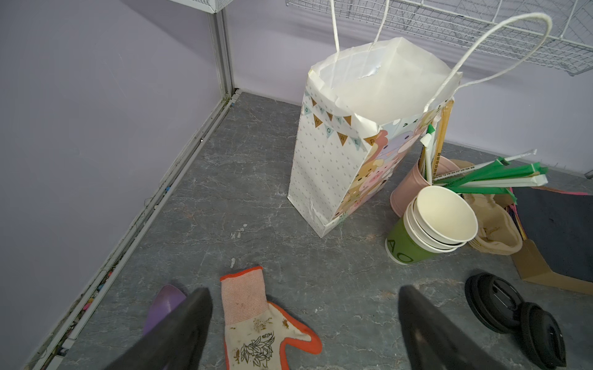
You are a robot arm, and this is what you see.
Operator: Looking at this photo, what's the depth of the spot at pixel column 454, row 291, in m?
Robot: 0.389 metres.
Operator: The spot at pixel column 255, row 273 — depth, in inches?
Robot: 13.6 inches.
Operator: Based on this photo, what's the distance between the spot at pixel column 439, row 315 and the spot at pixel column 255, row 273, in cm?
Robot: 31.3 centimetres.
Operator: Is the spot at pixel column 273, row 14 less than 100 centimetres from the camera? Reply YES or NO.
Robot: YES.
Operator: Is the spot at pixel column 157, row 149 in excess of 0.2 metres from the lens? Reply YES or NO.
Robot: YES.
